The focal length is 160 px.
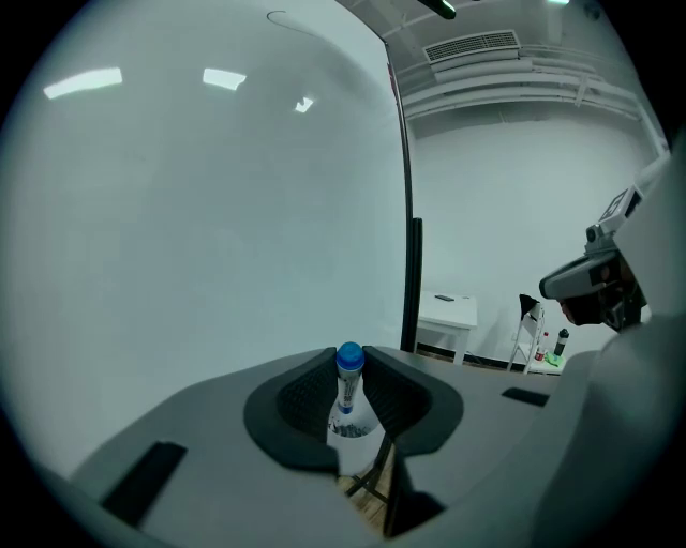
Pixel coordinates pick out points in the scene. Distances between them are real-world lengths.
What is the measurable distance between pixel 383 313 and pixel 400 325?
0.234 ft

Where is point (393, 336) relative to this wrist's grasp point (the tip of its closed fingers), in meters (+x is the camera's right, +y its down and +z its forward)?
(0.075, 0.055, 0.144)

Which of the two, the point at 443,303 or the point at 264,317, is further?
the point at 443,303

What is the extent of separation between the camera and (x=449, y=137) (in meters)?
1.284

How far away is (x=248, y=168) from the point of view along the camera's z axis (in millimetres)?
91

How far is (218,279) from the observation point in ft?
0.285

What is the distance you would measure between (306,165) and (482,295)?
1.794 metres

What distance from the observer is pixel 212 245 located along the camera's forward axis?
8.3cm

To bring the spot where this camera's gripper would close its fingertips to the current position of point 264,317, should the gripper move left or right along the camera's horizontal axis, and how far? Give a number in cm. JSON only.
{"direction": "left", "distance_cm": 6.6}

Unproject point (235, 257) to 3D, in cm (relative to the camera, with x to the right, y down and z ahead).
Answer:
(-7.0, -0.9, 9.3)

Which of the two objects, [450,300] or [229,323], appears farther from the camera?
[450,300]

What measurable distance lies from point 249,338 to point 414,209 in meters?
1.767

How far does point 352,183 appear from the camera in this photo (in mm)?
161

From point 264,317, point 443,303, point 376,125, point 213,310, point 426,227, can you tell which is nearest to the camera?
point 213,310

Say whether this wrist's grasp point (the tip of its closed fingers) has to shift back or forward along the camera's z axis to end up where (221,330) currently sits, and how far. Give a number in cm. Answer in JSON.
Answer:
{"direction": "back", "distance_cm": 2.1}

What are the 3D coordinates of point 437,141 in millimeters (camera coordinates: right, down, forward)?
(1040, -1448, 1355)

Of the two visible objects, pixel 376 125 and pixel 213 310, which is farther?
pixel 376 125

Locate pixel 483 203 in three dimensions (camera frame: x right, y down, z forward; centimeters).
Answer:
(134.1, -65.5, 119.8)

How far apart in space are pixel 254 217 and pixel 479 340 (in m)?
1.979

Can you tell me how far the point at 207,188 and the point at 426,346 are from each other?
2.003m

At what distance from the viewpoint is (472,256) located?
1.294 meters

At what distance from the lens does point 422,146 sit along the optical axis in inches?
56.63

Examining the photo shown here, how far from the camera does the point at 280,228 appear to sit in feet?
0.372

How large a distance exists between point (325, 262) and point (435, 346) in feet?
6.260

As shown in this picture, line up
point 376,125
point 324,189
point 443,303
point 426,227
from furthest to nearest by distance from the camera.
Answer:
point 426,227, point 443,303, point 376,125, point 324,189

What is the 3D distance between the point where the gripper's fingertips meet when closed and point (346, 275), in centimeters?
7.5

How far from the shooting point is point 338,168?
14.6 centimetres
